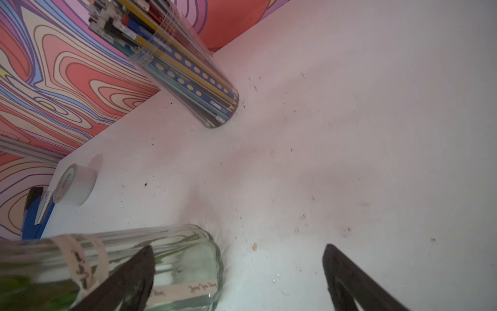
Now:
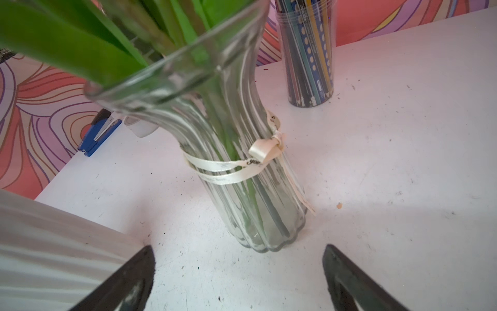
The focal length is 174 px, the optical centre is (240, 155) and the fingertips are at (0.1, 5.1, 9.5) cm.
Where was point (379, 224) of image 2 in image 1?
[289, 260]
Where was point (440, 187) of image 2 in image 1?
[336, 199]
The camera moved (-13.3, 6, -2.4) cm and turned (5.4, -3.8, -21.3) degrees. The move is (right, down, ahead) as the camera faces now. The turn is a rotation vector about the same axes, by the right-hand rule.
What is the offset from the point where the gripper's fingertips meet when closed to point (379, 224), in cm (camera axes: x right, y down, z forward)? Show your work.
In image 1: (289, 260)
Lens distortion: small
With the camera's turn undone = (289, 260) rotated by (-5.4, 3.8, 21.3) degrees = (257, 299)
Parallax in x = 257 - 379 = -122 px
Pixels from centre = 257 - 240 = 17 px
Depth = (focal length × move right - pixels from centre × move ahead) / parallax = (174 × (-13.3) - 17 × (-2.4)) / (-122) = (-2314.2 - (-40.8)) / (-122) = -2273.4 / (-122) = 18.6 cm
Right of the camera ≈ 15.0 cm
Down from the camera ≈ 6.9 cm
From the fingertips = (right, down, depth) - fingertips = (15.0, 6.9, 18.6) - (0.1, 5.1, 9.5) = (14.9, 1.8, 9.1) cm
Between the fingers? no
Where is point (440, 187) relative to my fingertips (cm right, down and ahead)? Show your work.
In image 1: (336, 199)
Lens distortion: small
With the camera's turn undone = (336, 199) rotated by (-5.4, 3.8, 21.3) degrees = (328, 256)
Parallax in x = 328 - 440 = -112 px
Pixels from centre = 328 - 240 = 88 px
Depth = (focal length × move right - pixels from centre × move ahead) / parallax = (174 × (-13.3) - 88 × (-2.4)) / (-112) = (-2314.2 - (-211.2)) / (-112) = -2103 / (-112) = 18.8 cm
Right of the camera ≈ 21.7 cm
Down from the camera ≈ 3.3 cm
From the fingertips = (right, down, depth) - fingertips = (21.7, 3.3, 18.8) - (0.1, 5.1, 9.5) = (21.6, -1.8, 9.3) cm
Between the fingers? no
